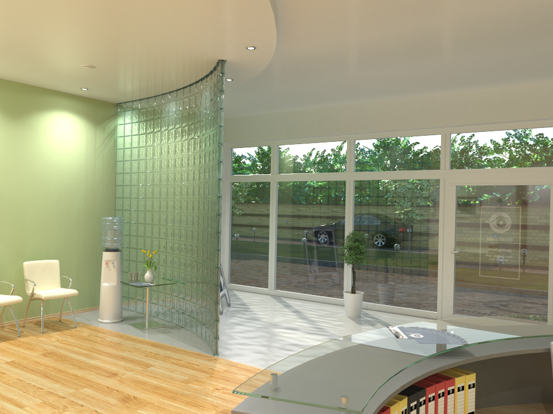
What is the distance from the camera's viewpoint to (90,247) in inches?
309

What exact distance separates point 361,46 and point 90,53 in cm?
300

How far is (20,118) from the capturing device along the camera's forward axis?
22.7ft

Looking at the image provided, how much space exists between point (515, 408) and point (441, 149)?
5759 millimetres

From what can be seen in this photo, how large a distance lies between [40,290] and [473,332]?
6.24 m

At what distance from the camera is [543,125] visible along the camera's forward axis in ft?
22.7

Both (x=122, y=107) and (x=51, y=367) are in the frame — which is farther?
(x=122, y=107)

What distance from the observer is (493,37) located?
16.8 ft

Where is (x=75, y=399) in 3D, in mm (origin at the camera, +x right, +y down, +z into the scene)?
(-1728, 1663, 4280)

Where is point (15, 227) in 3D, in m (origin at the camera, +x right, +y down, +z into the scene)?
(-3.60, 0.28, 6.88)

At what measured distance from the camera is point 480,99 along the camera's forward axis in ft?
23.9

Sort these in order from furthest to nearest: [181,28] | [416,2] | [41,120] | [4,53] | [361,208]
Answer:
[361,208]
[41,120]
[4,53]
[181,28]
[416,2]

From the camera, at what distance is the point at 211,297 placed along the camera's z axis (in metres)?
5.84

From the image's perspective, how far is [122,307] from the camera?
8040 millimetres

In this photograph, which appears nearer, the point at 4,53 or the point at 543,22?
the point at 543,22

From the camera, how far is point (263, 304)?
28.3ft

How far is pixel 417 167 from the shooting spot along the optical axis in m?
7.96

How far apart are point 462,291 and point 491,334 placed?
5.65 m

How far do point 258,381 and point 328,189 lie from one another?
744 centimetres

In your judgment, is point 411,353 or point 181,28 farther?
point 181,28

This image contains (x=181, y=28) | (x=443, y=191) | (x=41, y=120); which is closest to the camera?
(x=181, y=28)

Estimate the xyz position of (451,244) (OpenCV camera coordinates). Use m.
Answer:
(2.70, 0.58, 7.61)

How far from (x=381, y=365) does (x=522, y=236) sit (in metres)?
6.16
